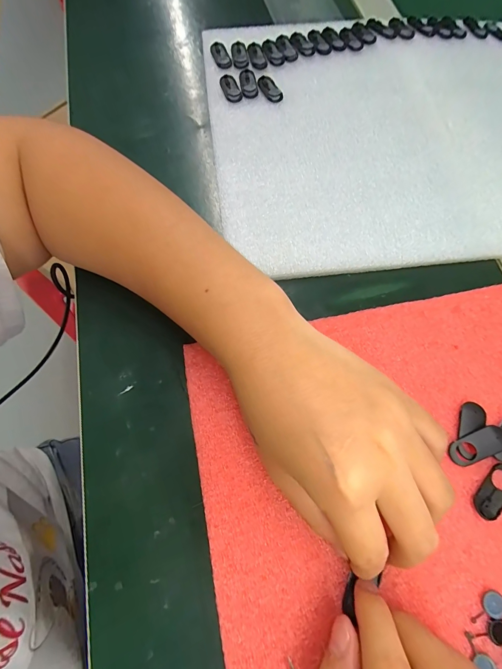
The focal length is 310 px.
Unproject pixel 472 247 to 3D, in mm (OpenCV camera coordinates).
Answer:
(156, -62, 217)

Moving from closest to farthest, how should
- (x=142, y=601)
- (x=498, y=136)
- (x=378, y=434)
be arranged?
(x=378, y=434)
(x=142, y=601)
(x=498, y=136)

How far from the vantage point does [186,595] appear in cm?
15.6

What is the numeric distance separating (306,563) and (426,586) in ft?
0.195

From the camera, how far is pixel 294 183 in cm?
23.2

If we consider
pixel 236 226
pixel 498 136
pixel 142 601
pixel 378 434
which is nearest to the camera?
pixel 378 434

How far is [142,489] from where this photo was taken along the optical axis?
17.0cm

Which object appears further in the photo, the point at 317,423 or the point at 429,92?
the point at 429,92

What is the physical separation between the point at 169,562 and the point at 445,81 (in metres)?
0.424

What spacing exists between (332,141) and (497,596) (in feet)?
0.999

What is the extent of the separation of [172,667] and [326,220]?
0.268m

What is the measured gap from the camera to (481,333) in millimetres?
196

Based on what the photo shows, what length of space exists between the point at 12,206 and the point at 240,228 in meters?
0.135

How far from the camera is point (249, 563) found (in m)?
0.153

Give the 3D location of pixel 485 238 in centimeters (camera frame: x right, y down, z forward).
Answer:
(16.7, -6.8, 21.9)

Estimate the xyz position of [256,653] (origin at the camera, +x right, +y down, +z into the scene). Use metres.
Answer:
(0.002, 0.147, 0.141)

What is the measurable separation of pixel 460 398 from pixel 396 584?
0.341ft

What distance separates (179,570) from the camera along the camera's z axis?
159 mm

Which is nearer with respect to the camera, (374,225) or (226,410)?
(226,410)

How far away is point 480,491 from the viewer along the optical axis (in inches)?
6.46

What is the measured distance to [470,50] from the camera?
295 mm

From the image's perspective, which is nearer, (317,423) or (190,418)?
(317,423)

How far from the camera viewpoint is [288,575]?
0.151 m
